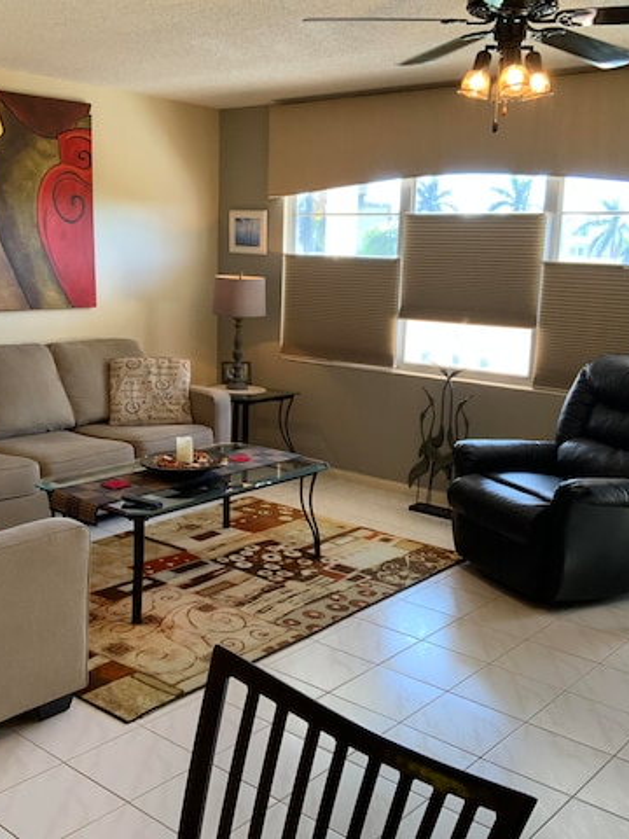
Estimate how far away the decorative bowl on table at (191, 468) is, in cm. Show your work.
Edge pixels: (142, 467), (225, 460)
Real size ~ 37.8 cm
Apparent size = sqrt((225 - 142)**2 + (467 - 460)**2) = 83 px
Focal length ~ 910 px
Depth = focal length * real size / apparent size = 910 * 37.8 / 83 = 414.4 cm
